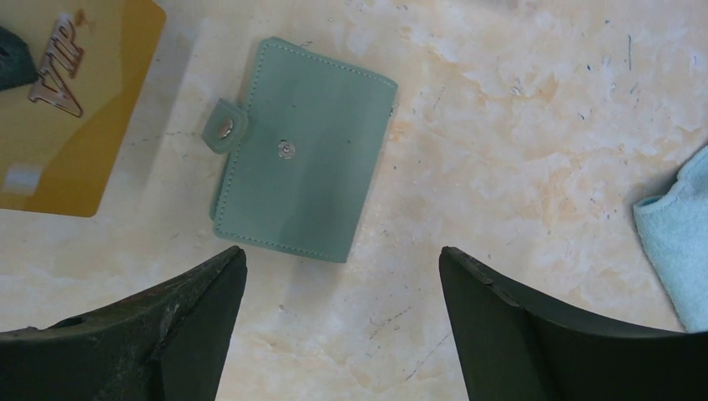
Q1. would 82 mm of forward travel leave the gripper short of the card holder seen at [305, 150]
Format: JSON
A1. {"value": false}

Q2. The card holder sits on which side of the fingers, left or right? Format: JSON
A2. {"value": "left"}

Q3. Under 60 mm from my fingertips to the orange-yellow credit card? Format: JSON
A3. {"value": false}

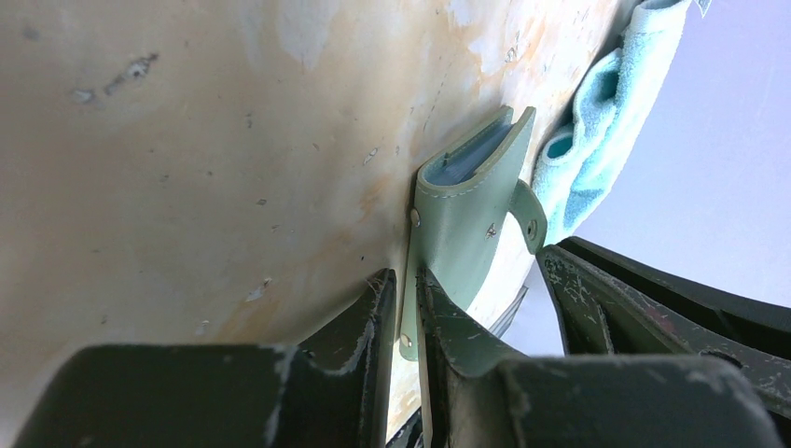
Q4. The card holder seen at [467, 206] sits on which side of the fingers, left or right? Format: JSON
A4. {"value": "right"}

